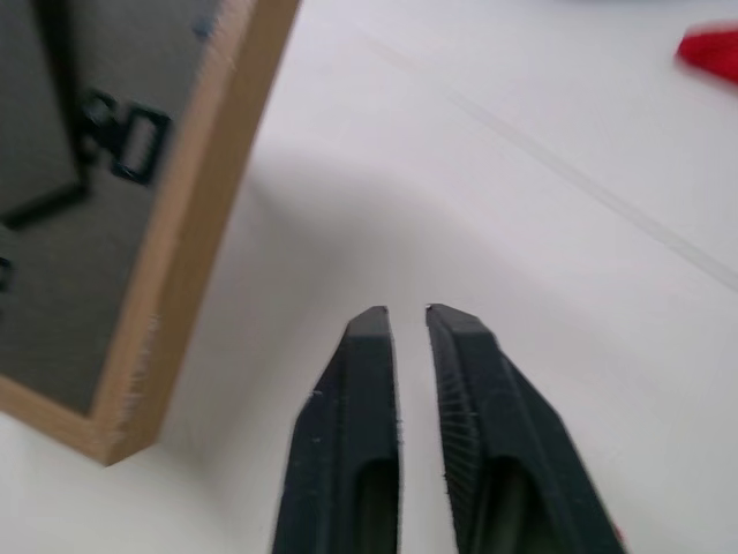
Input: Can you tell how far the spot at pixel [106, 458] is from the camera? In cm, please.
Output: Approx. 11.1 cm
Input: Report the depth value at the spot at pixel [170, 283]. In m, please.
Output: Approx. 0.113 m
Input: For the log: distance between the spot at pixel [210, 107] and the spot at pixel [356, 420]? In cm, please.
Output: Approx. 8.8 cm
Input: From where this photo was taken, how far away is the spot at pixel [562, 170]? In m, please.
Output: Approx. 0.241 m
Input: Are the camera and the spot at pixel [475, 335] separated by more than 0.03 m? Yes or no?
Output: Yes
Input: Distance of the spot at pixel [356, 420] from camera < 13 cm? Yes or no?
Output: Yes
